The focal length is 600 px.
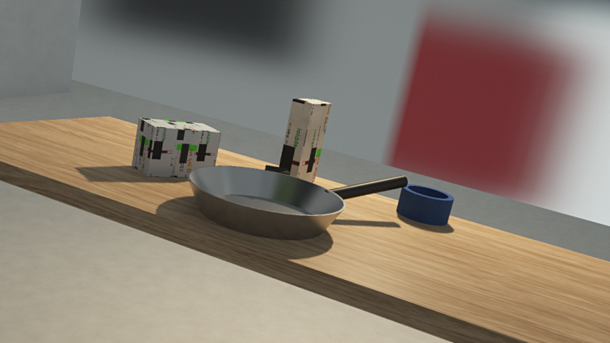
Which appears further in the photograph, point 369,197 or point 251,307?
point 251,307

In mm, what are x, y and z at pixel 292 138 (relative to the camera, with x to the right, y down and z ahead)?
(-24, -62, 1123)

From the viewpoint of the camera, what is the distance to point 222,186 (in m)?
0.972

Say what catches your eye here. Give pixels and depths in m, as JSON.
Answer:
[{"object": "box", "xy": [173, 147], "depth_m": 1.007}, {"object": "pan", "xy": [274, 199], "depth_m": 1.002}]

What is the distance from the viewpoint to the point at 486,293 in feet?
2.581

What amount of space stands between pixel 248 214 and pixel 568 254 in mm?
614

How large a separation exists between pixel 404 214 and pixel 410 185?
0.236 ft

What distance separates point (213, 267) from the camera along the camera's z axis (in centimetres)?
244.0

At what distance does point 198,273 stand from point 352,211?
144.0 centimetres

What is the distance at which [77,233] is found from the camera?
2.490 m

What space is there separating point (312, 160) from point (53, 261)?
4.670ft

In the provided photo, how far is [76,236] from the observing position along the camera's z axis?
2.461 m

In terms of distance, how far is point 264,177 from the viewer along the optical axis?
39.84 inches

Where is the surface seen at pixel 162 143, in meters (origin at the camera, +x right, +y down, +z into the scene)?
(-0.235, -0.047, 0.991)

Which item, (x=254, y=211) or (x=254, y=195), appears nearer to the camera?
(x=254, y=211)

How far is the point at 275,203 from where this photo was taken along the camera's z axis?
980mm

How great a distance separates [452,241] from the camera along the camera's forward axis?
3.259ft

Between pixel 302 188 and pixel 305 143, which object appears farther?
pixel 305 143
